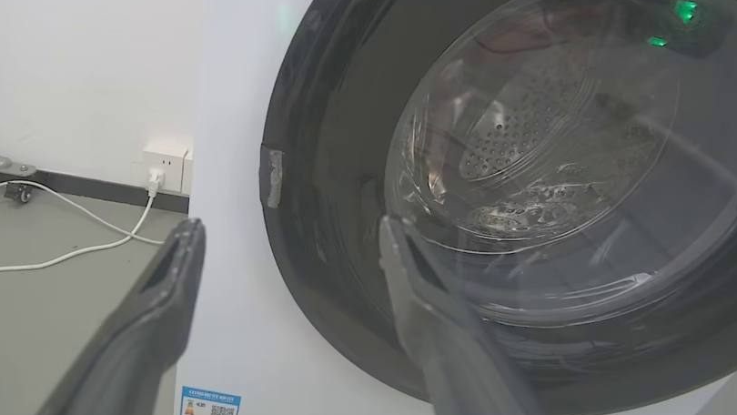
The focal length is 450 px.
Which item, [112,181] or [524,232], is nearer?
[524,232]

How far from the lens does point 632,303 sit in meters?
0.45

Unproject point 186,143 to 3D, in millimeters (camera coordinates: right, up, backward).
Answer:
(-425, 151, -998)

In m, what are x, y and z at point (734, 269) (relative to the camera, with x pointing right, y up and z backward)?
(0.315, -0.054, -0.422)

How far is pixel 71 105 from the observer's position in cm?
92.4

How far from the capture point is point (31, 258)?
0.82 metres

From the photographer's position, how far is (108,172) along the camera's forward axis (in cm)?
102.5

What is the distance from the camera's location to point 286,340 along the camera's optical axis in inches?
18.23

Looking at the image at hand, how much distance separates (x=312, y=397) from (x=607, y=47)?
451 mm

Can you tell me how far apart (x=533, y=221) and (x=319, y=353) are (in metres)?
0.26

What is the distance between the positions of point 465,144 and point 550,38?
106mm

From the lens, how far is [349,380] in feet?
1.65

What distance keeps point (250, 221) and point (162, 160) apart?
0.75 m

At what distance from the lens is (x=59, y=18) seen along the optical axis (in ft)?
2.69

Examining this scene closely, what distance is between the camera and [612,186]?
457 mm

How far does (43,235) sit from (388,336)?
0.86 m

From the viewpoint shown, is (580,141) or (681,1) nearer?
(681,1)

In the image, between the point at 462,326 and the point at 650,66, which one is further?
the point at 650,66

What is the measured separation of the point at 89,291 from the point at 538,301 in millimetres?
773

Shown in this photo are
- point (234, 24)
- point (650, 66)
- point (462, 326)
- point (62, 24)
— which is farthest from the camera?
point (62, 24)

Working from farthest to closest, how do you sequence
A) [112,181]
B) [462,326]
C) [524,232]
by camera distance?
1. [112,181]
2. [524,232]
3. [462,326]

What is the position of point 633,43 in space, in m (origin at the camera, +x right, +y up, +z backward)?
(0.202, 0.127, -0.367)

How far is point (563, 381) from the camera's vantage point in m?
0.45
